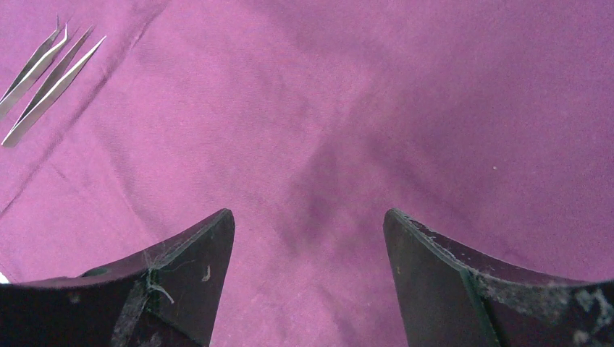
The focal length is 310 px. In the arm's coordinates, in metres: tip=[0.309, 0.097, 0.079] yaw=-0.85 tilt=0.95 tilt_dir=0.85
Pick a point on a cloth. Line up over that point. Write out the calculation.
Cloth: pixel (305, 113)
Going straight down, the gripper lands at: (328, 209)
Offset right in the image ≈ -0.015 m
Offset up in the image ≈ 0.069 m
Image right, in the arm's axes = (cos(yaw), sin(yaw)) = (cos(-0.85), sin(-0.85)) = (0.660, -0.751)
Image up, in the arm's axes = (-sin(yaw), cos(yaw)) = (0.751, 0.660)
Move = offset right × image right + offset up × image up = -0.015 × (0.660, -0.751) + 0.069 × (0.751, 0.660) = (0.042, 0.057) m
New position = tip + move = (0.309, 0.097) + (0.042, 0.057) = (0.351, 0.154) m
Distance to move = √(0.042² + 0.057²) = 0.071 m
Lined up already (within 0.02 m)? 0.071 ≥ 0.02, so no
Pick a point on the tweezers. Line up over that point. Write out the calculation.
Tweezers: pixel (58, 81)
Going straight down, the gripper lands at: (328, 209)
Offset right in the image ≈ -0.231 m
Offset up in the image ≈ 0.110 m
Image right, in the arm's axes = (cos(yaw), sin(yaw)) = (cos(-0.85), sin(-0.85)) = (0.660, -0.751)
Image up, in the arm's axes = (-sin(yaw), cos(yaw)) = (0.751, 0.660)
Move = offset right × image right + offset up × image up = -0.231 × (0.660, -0.751) + 0.110 × (0.751, 0.660) = (-0.070, 0.246) m
New position = tip + move = (0.309, 0.097) + (-0.070, 0.246) = (0.239, 0.343) m
Distance to move = √((-0.070)² + 0.246²) = 0.256 m
Lined up already (within 0.02 m)? 0.256 ≥ 0.02, so no
